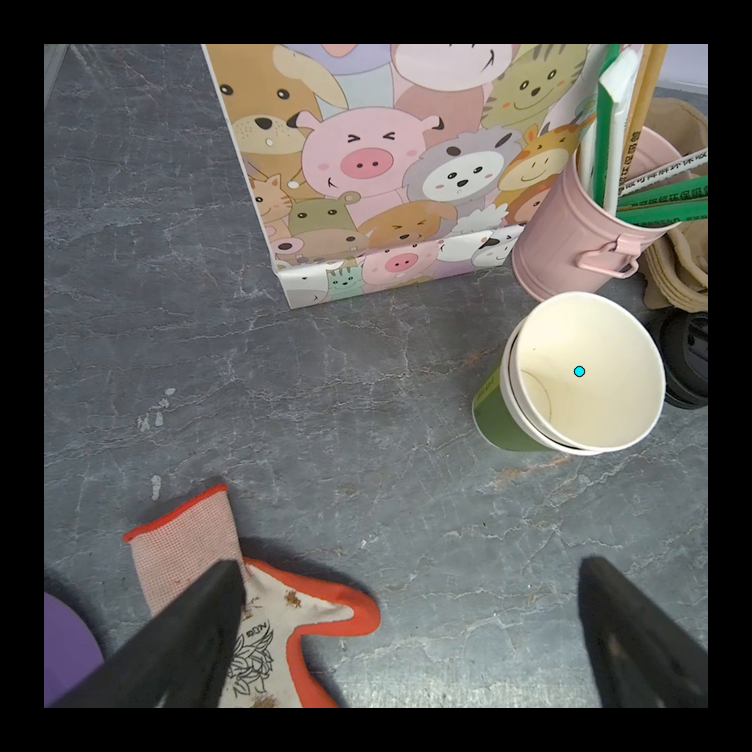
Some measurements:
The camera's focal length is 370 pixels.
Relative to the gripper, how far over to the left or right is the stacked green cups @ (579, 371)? 13.1cm to the right
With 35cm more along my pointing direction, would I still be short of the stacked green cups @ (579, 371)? no
